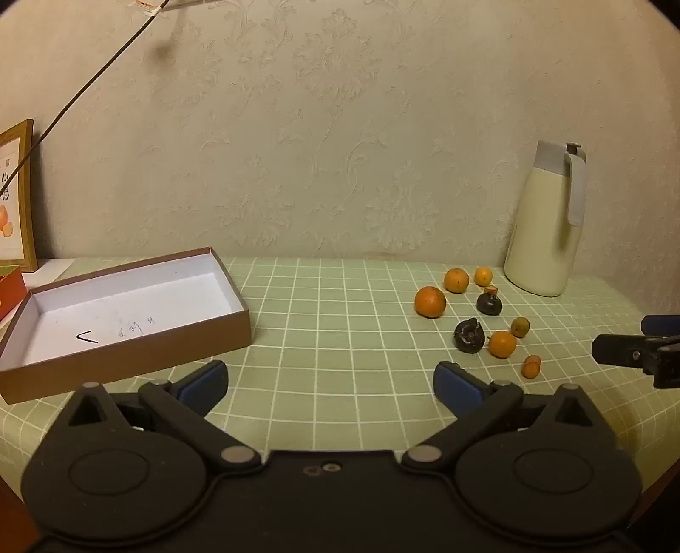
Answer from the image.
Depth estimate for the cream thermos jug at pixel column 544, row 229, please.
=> 422 millimetres
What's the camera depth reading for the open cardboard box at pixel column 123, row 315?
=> 357 millimetres
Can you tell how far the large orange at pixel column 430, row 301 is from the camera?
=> 384 millimetres
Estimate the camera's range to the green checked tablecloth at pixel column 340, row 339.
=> 352 millimetres
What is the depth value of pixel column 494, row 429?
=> 70 millimetres
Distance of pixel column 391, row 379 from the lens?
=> 297 millimetres
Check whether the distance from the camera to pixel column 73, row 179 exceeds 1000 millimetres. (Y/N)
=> N
